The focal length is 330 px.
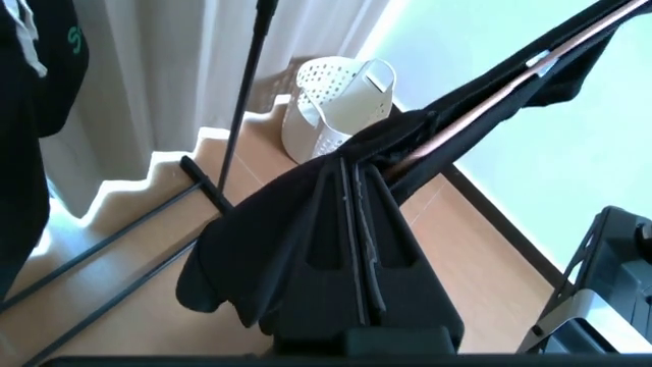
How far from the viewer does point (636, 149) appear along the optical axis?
1156 mm

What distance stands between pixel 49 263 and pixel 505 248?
1.838 m

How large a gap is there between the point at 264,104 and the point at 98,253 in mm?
814

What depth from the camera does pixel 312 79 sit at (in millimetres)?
1377

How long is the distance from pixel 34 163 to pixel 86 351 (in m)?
0.737

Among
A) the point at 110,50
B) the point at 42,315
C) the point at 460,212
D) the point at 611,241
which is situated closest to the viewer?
the point at 611,241

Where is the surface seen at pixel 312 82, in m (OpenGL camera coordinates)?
(-0.046, 0.425, -1.388)

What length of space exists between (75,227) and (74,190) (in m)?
0.148

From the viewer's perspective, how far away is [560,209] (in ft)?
4.717

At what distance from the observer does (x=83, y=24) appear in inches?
23.52

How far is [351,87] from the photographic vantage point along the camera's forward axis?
4.817 ft

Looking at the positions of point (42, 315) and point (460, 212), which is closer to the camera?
point (42, 315)

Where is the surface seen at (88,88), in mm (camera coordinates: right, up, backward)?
(-513, 208, -718)

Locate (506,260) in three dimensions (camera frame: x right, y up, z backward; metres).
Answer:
(0.893, -0.374, -1.602)

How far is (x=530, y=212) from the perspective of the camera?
1536 mm

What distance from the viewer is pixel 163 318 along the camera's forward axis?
0.983 m

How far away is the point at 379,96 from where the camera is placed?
1.402 metres

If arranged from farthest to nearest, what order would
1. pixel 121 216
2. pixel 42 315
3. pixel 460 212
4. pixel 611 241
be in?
1. pixel 460 212
2. pixel 121 216
3. pixel 42 315
4. pixel 611 241

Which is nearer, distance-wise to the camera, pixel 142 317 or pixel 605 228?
pixel 605 228

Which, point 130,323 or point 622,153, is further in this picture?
point 622,153

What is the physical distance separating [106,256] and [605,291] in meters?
1.195

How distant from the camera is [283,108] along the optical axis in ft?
5.056

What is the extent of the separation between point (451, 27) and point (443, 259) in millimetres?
990
